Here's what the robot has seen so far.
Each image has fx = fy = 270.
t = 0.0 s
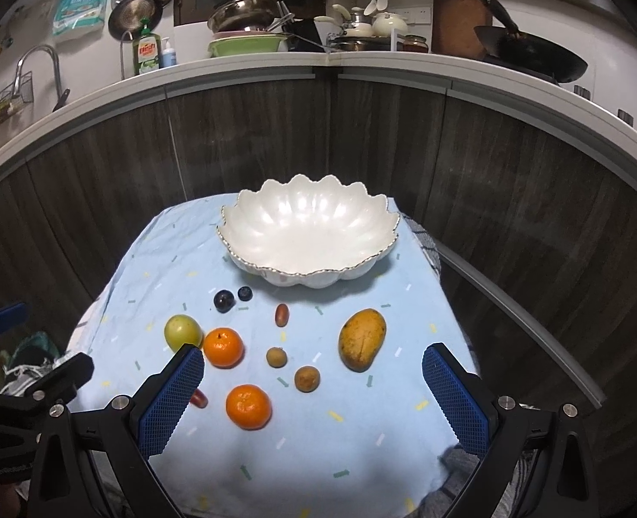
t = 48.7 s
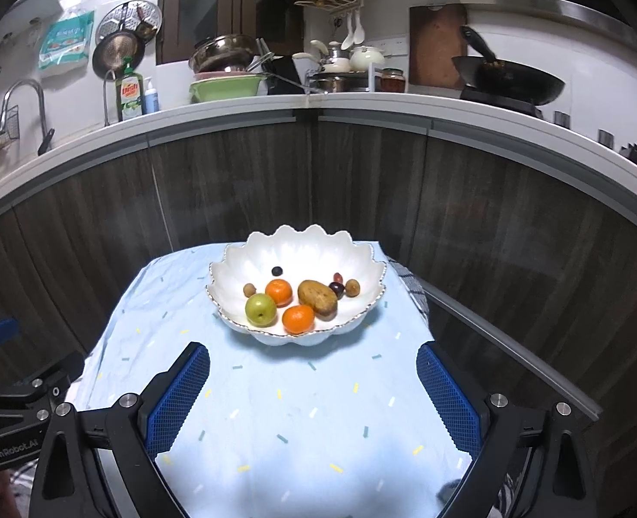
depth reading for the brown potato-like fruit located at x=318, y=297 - 39.9 cm.
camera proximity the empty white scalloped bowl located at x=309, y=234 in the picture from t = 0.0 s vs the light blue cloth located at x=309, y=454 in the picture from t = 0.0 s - The light blue cloth.
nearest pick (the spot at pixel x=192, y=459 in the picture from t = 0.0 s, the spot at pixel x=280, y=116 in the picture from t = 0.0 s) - The spot at pixel x=192, y=459 in the picture from t = 0.0 s.
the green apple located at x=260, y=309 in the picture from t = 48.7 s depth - 37.2 cm.
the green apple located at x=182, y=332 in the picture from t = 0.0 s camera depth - 27.0 cm.
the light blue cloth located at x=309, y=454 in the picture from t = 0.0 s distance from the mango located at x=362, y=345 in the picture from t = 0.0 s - 12.8 cm.
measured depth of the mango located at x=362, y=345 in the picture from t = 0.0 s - 27.3 cm.
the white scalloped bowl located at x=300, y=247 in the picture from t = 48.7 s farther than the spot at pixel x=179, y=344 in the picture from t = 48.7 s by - 17.1 cm.
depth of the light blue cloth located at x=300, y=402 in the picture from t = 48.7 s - 29.0 cm.
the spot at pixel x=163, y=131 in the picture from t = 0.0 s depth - 49.4 cm.
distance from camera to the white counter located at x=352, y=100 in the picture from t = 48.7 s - 51.8 cm.
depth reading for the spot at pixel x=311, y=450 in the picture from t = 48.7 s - 23.5 cm.
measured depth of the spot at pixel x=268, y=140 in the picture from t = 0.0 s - 66.2 cm.
